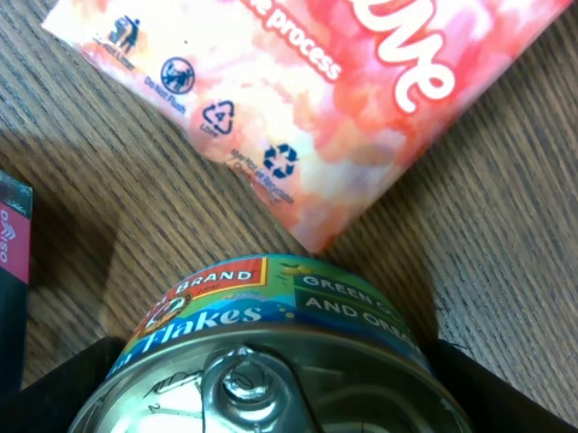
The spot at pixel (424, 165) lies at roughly 8.4 cm from the camera.
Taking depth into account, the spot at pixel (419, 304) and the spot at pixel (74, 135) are 8.6 cm apart.
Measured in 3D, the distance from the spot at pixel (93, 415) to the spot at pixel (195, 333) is 2.2 cm.
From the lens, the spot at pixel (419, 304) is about 9.4 cm away.
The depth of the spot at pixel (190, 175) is 8.3 cm.
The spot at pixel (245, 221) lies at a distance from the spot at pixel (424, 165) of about 4.1 cm.
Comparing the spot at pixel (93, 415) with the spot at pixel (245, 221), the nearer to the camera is the spot at pixel (93, 415).
